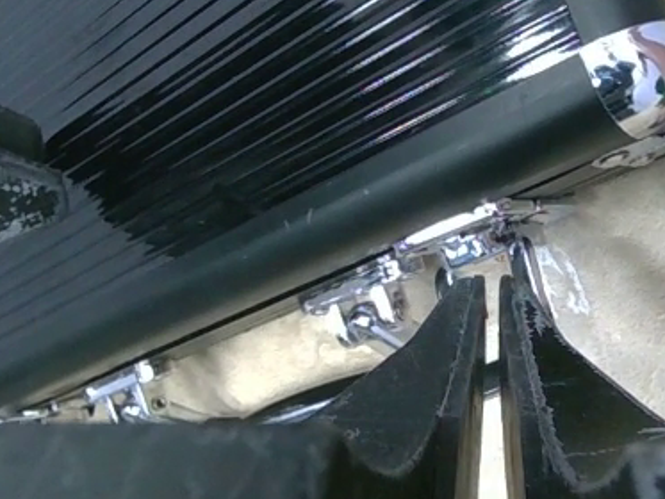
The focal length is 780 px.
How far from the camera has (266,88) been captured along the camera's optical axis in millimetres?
164

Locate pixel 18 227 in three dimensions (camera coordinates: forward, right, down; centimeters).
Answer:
(19.8, -7.1, -0.6)

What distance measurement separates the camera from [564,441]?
7.1cm

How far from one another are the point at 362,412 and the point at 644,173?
123 mm

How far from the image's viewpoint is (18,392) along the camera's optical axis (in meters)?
0.23

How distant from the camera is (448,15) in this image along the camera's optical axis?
0.443 ft

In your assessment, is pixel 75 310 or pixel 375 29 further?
pixel 75 310

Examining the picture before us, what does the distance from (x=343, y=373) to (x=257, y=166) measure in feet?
0.31

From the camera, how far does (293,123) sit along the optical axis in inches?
6.32

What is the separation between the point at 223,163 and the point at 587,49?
0.09 m

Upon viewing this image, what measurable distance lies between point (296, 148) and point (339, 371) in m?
0.10

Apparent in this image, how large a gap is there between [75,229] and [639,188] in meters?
0.14

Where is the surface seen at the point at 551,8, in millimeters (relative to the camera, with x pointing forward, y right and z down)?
(122, 36, -40)

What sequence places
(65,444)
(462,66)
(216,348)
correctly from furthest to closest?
(216,348)
(462,66)
(65,444)

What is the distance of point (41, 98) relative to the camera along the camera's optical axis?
0.700ft

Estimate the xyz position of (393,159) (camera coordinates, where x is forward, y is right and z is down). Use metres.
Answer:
(0.146, 0.012, -0.017)

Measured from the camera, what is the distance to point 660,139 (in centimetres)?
13.2

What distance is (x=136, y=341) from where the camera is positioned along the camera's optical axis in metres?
0.20

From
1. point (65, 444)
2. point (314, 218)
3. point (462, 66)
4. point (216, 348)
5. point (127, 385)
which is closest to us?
point (65, 444)

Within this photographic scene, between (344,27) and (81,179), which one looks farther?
(81,179)

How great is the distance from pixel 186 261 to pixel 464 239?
0.209 feet

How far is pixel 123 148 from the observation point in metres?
0.19
